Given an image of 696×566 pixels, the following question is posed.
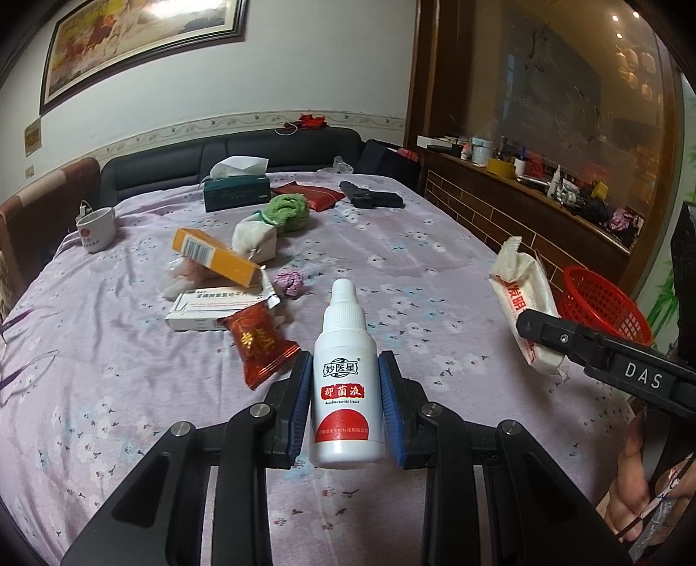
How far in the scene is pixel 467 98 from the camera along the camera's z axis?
1102 millimetres

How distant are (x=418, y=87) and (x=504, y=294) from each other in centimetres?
165.9

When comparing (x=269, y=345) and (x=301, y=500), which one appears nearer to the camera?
(x=301, y=500)

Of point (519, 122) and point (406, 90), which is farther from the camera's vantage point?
point (406, 90)

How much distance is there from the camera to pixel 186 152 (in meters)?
1.24

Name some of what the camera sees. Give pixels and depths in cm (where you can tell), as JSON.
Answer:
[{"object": "small white bottle", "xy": [347, 383], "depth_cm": 9.8}, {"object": "red snack wrapper", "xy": [259, 344], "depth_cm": 19.7}, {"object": "green cloth", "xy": [289, 211], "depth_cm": 39.3}, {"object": "orange box", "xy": [215, 257], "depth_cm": 24.5}, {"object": "purple paper ball", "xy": [289, 283], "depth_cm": 27.7}, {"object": "mug", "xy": [95, 228]}]

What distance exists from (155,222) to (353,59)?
1722 millimetres

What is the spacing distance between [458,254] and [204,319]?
0.37 m

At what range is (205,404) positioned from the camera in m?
0.17

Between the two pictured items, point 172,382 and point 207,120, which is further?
point 207,120

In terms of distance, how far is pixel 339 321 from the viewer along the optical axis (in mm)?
121

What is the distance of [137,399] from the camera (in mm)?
157

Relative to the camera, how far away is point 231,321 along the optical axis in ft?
0.69

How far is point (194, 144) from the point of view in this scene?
4.157 ft

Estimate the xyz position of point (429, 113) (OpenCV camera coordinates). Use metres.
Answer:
(0.454, -0.956, 1.174)

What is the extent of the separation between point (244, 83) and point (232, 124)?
0.985 feet

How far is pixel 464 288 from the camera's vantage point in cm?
32.8

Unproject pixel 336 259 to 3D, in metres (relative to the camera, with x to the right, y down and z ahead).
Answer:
(-0.014, -0.041, 0.358)
